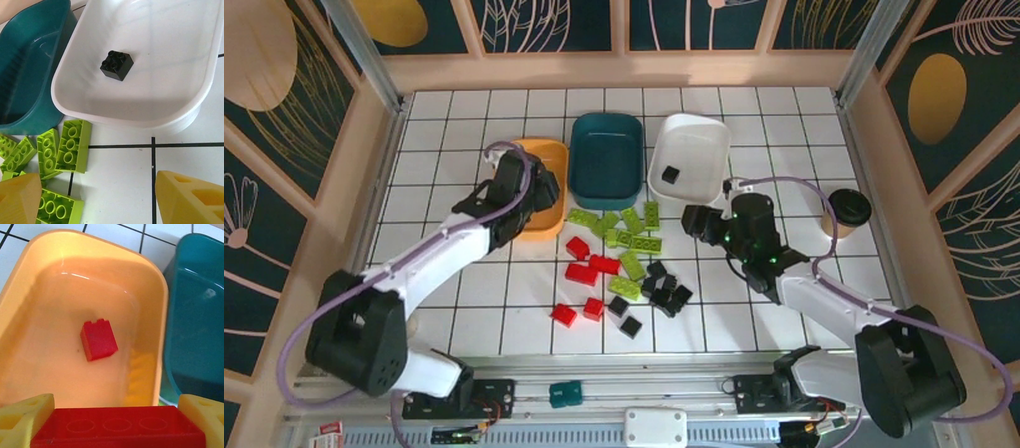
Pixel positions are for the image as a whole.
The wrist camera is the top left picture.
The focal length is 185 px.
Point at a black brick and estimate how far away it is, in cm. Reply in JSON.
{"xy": [116, 65], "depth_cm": 23.4}
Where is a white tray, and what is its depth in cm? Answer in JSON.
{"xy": [177, 93], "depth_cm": 20.4}
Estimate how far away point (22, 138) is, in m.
0.30
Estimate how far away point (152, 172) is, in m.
0.19
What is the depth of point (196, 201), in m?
0.06
